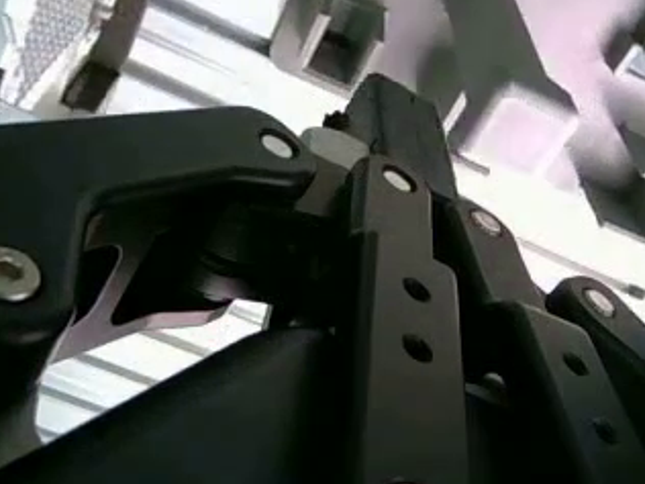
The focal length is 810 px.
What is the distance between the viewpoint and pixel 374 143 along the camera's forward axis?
0.141 metres

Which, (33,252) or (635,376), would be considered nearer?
(33,252)

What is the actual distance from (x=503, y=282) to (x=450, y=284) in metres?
0.017

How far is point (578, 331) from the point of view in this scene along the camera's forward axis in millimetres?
105

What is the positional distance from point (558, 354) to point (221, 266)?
0.046 metres

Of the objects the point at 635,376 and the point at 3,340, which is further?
the point at 635,376

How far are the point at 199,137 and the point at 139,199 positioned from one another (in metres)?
0.017

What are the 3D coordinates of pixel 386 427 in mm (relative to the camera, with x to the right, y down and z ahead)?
(6, 17, 75)

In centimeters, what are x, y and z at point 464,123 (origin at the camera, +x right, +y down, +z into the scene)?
(4.5, -3.7, 25.1)

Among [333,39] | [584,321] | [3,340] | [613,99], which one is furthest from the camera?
[613,99]

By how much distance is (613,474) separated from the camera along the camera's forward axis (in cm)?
8.1

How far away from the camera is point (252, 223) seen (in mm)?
112

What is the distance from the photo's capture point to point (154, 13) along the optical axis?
0.372m

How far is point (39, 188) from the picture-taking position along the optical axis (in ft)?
0.287

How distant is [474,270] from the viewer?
11.6 cm

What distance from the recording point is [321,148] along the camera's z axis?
0.442 ft

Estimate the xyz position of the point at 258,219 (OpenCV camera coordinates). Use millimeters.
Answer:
(-9, -3, 112)

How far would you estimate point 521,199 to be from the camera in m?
0.423

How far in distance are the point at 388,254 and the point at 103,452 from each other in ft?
0.145

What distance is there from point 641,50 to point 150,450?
33.9 centimetres

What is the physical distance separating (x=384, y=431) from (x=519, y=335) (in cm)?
3.3

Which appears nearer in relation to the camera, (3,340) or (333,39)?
(3,340)

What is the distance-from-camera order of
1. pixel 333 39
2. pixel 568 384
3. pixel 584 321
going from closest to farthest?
pixel 568 384 → pixel 584 321 → pixel 333 39
